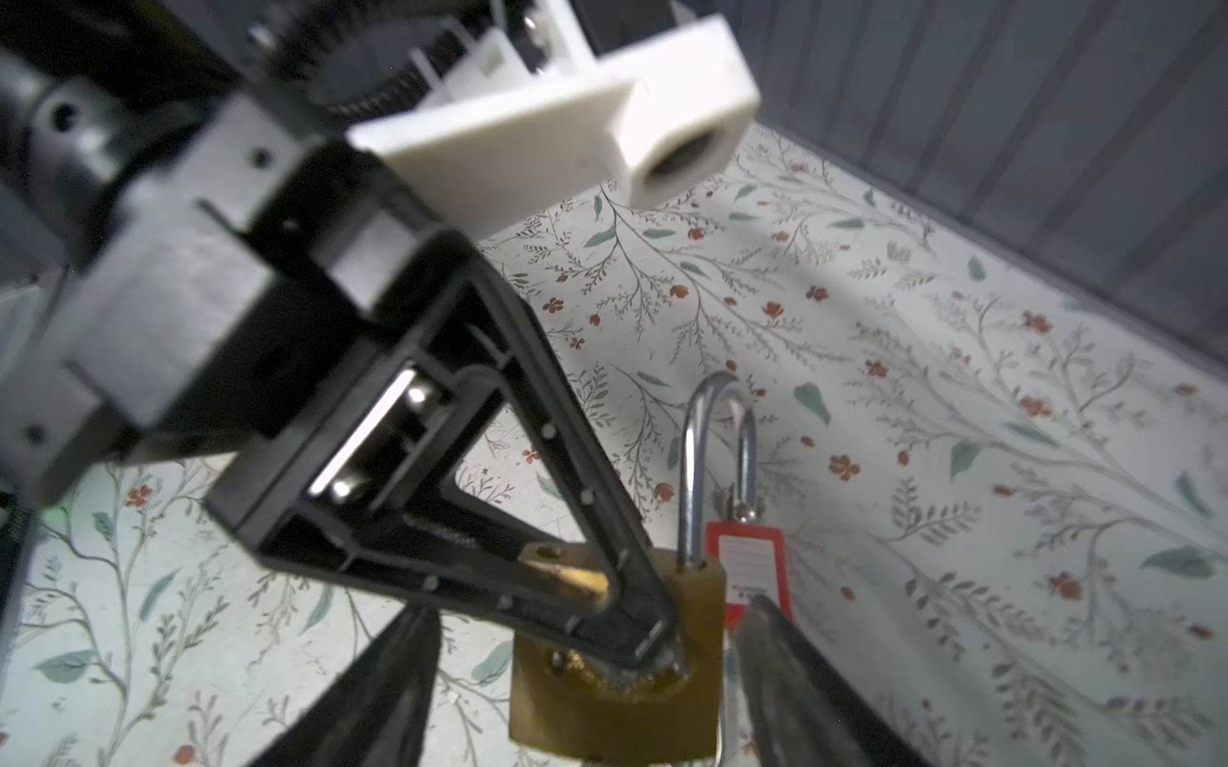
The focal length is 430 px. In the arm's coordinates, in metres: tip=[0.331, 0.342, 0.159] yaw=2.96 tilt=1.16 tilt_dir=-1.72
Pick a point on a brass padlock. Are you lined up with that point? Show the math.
Brass padlock: pixel (645, 720)
Going straight down, the gripper lands at: (587, 619)
Offset right in the picture ≈ 0.012 m
Offset up in the picture ≈ -0.016 m
Picture right, in the arm's axes = (cos(yaw), sin(yaw)) = (cos(2.96), sin(2.96)) = (-0.984, 0.181)
Picture up, in the arm's axes = (-sin(yaw), cos(yaw)) = (-0.181, -0.984)
Move = offset right × picture right + offset up × picture up = 0.012 × (-0.984, 0.181) + (-0.016) × (-0.181, -0.984) = (-0.009, 0.018) m
Goal = tip + move = (0.331, 0.342) + (-0.009, 0.018) = (0.322, 0.360) m
Length of the move = √((-0.009)² + 0.018²) = 0.02012 m
Lined up (within 0.02 m)? 0.02012 ≥ 0.02, so no
